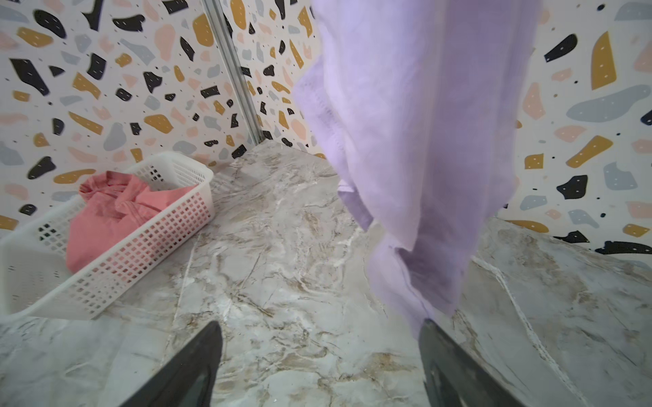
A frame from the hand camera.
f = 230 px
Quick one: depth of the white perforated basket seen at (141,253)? The white perforated basket seen at (141,253) lies at roughly 419 millimeters from the camera.
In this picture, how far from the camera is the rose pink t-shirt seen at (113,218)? The range from the camera to the rose pink t-shirt seen at (113,218) is 453 millimeters.
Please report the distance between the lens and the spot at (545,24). In camera coordinates, the spot at (545,24) has a depth of 279 millimeters.
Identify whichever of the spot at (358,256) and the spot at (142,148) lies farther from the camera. Looking at the spot at (358,256) and the spot at (142,148), the one further back is the spot at (142,148).
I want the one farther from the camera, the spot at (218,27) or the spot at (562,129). In this photo, of the spot at (218,27) and the spot at (562,129), the more distant one is the spot at (218,27).
